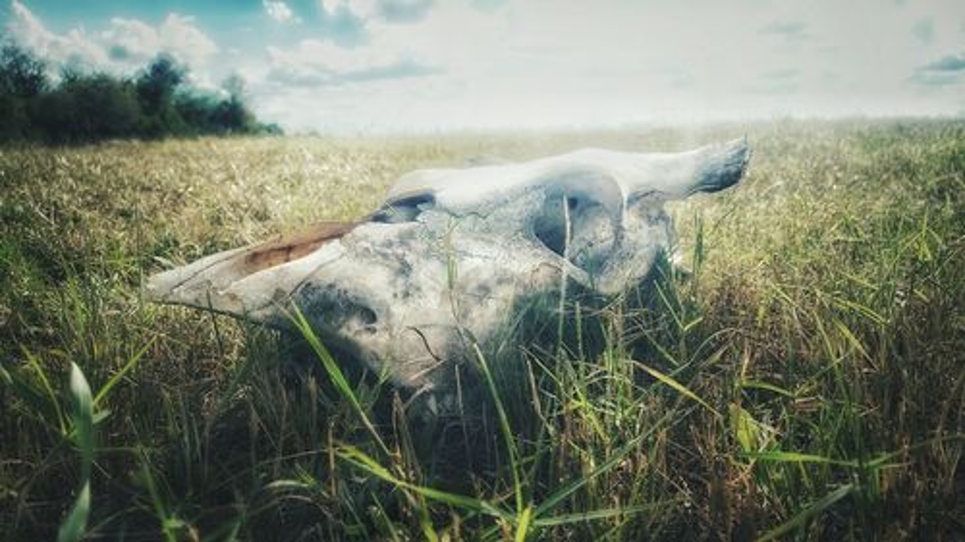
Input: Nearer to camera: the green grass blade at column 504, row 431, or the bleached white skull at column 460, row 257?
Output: The green grass blade
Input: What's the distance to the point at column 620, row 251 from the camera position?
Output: 72.4 centimetres
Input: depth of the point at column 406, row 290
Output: 61.0 centimetres
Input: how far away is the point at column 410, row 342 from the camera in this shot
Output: 58.8 centimetres
